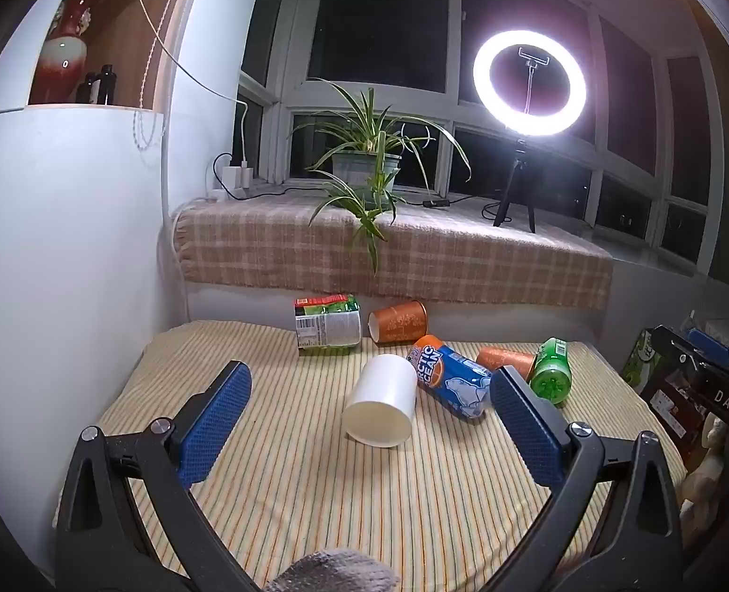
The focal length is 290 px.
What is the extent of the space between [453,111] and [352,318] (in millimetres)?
1031

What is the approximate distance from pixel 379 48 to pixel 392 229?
3.297 ft

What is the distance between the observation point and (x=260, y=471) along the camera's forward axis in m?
0.24

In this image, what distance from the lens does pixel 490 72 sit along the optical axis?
17.35 inches

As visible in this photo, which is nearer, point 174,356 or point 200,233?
point 174,356

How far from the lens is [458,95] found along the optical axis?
95.2cm

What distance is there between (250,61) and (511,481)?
1.33 metres

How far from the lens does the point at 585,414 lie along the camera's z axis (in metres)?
0.32

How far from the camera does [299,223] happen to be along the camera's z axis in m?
0.45

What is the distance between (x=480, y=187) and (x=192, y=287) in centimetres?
117.0

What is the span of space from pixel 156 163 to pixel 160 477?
53.0 cm

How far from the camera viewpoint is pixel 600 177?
3.419ft

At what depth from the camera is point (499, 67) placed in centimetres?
42.8

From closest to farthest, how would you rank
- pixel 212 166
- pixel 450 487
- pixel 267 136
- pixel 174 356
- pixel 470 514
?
1. pixel 470 514
2. pixel 450 487
3. pixel 174 356
4. pixel 212 166
5. pixel 267 136

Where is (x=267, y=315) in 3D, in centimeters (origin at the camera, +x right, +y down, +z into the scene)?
(-17.9, 3.6, 51.6)

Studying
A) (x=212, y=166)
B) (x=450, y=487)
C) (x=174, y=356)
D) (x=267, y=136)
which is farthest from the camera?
(x=267, y=136)

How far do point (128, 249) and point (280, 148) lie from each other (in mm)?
842

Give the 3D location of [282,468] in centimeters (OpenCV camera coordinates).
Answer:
(-8.4, 17.6, 25.0)

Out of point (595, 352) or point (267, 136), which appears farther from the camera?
point (267, 136)

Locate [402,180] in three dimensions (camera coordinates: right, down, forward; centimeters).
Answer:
(16.2, -48.9, 115.3)

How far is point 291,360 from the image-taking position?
41.6 cm

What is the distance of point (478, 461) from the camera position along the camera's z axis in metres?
0.27

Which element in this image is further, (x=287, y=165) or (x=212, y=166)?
(x=287, y=165)
